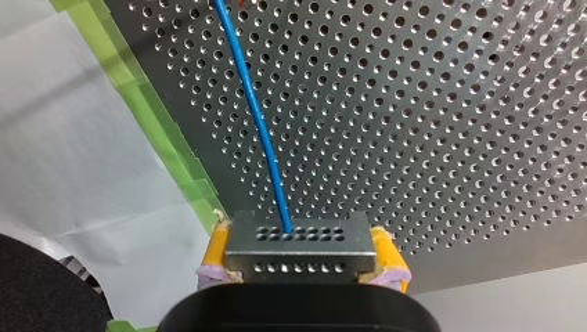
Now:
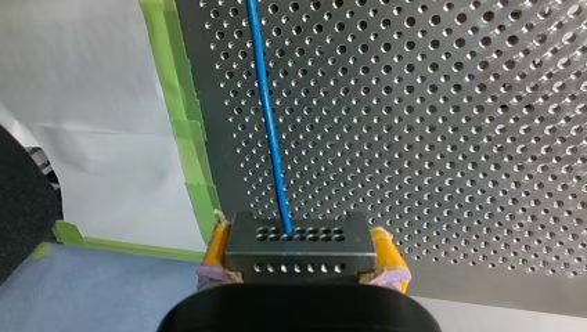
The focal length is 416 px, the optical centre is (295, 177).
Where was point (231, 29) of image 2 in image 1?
[205, 80]
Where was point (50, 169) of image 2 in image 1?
[88, 274]
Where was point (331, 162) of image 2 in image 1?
[344, 173]
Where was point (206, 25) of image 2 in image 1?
[181, 85]
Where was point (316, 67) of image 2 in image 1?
[295, 85]
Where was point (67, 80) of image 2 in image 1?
[75, 183]
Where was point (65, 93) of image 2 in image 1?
[78, 195]
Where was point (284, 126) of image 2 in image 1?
[286, 153]
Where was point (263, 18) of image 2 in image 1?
[230, 58]
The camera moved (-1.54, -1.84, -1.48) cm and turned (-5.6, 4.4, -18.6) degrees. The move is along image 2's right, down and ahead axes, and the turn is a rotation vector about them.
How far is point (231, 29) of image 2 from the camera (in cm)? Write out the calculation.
In image 1: (205, 80)
Lens distortion: small
Corrected for the turn = (205, 80) rotated by (5.6, -4.4, 18.6) degrees = (213, 4)
Shift in y = 4 - 29 = -25 px
Pixels from centre = 4 - 177 = -173 px
Depth = (focal length * move down - pixels from centre * move ahead) / shift = (416 * (-1.84) - (-173) * (-1.48)) / (-25) = (-765.44 - 256.04) / (-25) = -1021.48 / (-25) = 40.9 cm
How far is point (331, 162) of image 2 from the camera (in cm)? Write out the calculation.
In image 1: (344, 173)
Lens distortion: small
Corrected for the turn = (344, 173) rotated by (5.6, -4.4, 18.6) degrees = (318, 144)
Shift in y = 144 - 162 = -18 px
Pixels from centre = 144 - 177 = -33 px
Depth = (focal length * move down - pixels from centre * move ahead) / shift = (416 * (-1.84) - (-33) * (-1.48)) / (-18) = (-765.44 - 48.84) / (-18) = -814.28 / (-18) = 45.2 cm
